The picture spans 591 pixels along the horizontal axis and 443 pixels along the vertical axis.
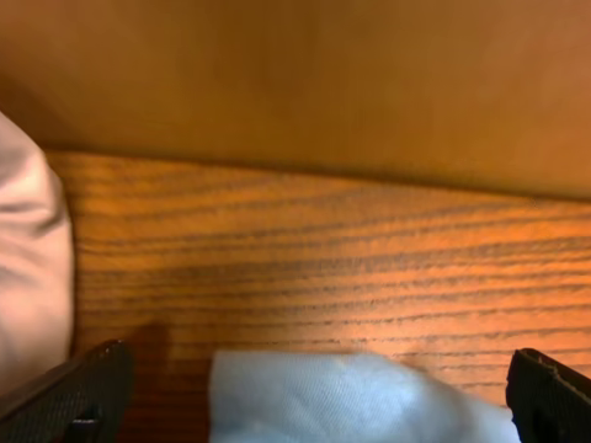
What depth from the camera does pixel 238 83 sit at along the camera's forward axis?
0.115 meters

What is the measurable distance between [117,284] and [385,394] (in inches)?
3.88

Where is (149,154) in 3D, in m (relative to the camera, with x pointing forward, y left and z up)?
(0.158, 0.056, 0.026)

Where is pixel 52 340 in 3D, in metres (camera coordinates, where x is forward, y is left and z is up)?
(0.126, 0.074, -0.036)

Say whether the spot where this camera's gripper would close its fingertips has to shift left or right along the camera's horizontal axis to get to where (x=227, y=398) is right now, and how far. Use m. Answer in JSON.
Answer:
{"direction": "left", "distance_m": 0.027}

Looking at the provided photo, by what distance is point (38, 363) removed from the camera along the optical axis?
12.3 cm

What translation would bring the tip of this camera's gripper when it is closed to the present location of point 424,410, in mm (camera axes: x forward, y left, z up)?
(31, -36, -27)

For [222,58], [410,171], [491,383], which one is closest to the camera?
[222,58]

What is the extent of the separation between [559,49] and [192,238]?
0.126 meters

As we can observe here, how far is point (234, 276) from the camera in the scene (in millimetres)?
144

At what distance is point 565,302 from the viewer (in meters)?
0.142

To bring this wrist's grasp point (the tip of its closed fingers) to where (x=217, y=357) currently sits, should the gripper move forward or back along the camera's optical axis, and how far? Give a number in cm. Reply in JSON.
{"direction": "forward", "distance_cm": 3.9}

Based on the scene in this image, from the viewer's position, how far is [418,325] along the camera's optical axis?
0.138 m

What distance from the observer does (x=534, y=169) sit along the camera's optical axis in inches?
5.59

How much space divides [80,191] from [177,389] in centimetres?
8.2

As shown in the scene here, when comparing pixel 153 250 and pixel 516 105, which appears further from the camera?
pixel 153 250

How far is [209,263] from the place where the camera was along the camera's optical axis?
14.6cm

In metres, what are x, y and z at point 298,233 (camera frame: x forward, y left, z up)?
(0.151, -0.001, -0.004)

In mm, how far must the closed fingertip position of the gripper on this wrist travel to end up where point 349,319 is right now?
46

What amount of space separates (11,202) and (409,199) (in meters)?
0.133

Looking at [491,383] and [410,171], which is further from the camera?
[410,171]

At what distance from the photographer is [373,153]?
143 mm

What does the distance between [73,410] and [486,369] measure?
12.3cm

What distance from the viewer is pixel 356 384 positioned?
13.0 cm

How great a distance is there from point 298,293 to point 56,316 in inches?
3.01

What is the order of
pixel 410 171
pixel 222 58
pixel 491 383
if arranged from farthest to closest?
1. pixel 410 171
2. pixel 491 383
3. pixel 222 58

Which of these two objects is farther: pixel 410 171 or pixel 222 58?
pixel 410 171
